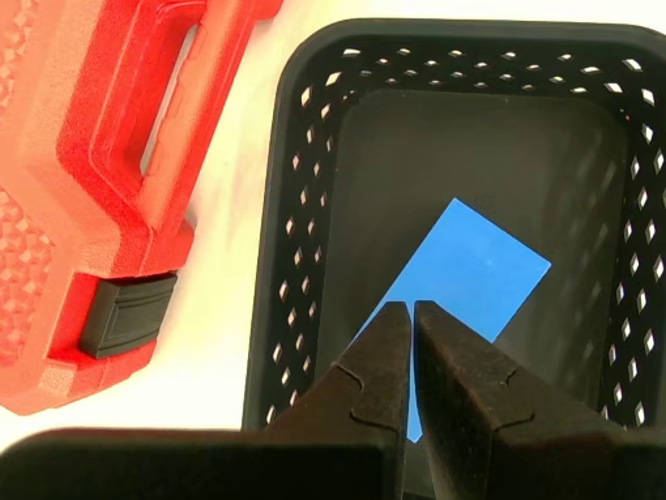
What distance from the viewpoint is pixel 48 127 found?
204mm

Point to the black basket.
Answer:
(491, 38)

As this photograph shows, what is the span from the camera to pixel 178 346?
0.850ft

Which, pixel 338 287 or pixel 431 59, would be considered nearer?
pixel 431 59

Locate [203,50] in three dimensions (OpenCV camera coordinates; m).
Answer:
(-0.052, -0.081, 0.206)

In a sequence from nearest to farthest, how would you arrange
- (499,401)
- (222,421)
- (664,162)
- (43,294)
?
(499,401)
(664,162)
(43,294)
(222,421)

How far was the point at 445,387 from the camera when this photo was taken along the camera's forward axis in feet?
0.24

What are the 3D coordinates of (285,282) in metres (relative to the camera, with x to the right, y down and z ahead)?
(-0.018, 0.012, 0.196)

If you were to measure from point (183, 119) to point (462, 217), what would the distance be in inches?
4.70

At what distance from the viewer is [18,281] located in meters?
0.21

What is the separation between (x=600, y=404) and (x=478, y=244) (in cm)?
9.7

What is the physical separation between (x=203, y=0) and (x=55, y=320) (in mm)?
143

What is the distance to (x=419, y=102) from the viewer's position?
0.22m

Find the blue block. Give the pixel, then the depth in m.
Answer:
(473,272), 0.169 m

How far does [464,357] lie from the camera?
7.6 centimetres

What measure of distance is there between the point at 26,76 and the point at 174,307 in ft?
0.39

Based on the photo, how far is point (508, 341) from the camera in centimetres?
21.7

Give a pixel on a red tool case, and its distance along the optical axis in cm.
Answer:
(48, 115), 20.3 cm

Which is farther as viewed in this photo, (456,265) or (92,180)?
(92,180)

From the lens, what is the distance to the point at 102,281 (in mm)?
211
